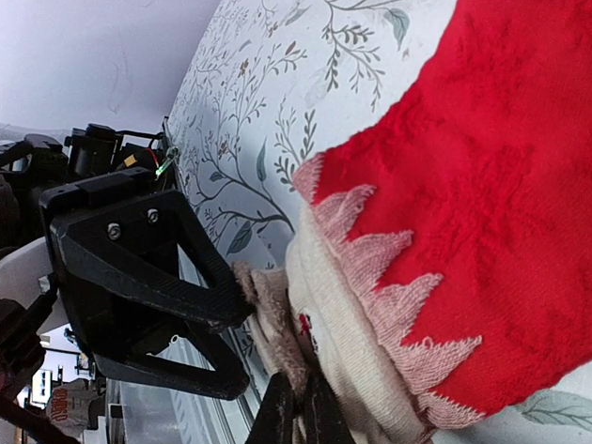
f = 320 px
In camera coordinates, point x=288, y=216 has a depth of 5.7 inches.
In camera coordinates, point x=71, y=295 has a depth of 4.5 inches.
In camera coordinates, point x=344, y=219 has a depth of 3.0 inches.
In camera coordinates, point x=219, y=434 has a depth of 6.2 inches.
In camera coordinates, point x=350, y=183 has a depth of 3.1 inches.
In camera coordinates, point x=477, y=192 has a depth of 2.4 inches.
